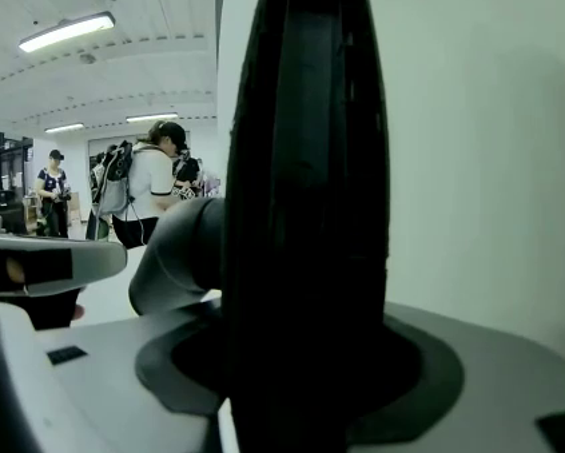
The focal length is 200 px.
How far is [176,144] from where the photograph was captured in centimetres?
133.3

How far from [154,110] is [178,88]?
1068 mm

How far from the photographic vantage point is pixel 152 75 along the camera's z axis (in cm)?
277.5

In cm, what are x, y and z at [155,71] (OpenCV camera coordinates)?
(-233.9, -262.5, 264.2)

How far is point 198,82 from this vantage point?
131.54 inches

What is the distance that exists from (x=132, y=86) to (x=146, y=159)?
3666mm

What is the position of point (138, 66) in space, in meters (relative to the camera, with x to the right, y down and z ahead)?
(-2.503, -2.534, 2.350)

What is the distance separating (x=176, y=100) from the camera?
3.947 m

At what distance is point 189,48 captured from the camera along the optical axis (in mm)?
1968

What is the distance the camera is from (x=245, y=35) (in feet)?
1.412

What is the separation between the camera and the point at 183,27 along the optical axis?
1.667 meters

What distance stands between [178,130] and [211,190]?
2.455ft

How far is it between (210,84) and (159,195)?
3622 millimetres

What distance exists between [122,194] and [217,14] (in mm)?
2016

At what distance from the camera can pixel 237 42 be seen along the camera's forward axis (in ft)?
1.420

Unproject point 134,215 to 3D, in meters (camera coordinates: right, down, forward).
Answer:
(-1.010, -0.042, 1.229)

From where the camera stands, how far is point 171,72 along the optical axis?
2.802 meters
